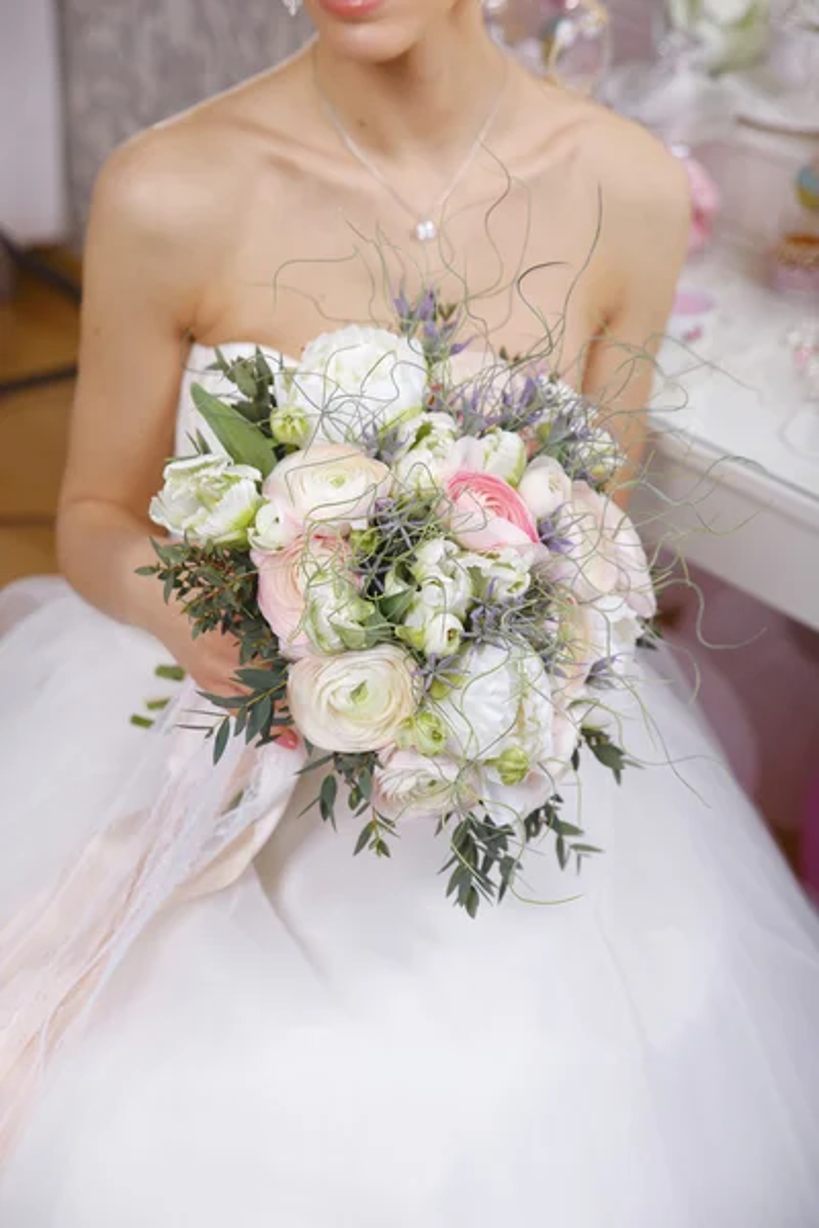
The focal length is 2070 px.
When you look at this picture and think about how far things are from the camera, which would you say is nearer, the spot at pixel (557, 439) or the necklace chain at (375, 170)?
Looks like the spot at pixel (557, 439).
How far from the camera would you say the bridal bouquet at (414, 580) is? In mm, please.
I'd estimate 1053 mm.
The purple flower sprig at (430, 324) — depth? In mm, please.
Maybe 1177 mm.
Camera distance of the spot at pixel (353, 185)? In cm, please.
About 134.5 cm from the camera.
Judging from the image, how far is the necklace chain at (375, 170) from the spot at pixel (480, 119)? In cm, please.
That's roughly 7.8 cm.
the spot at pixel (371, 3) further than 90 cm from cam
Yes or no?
yes
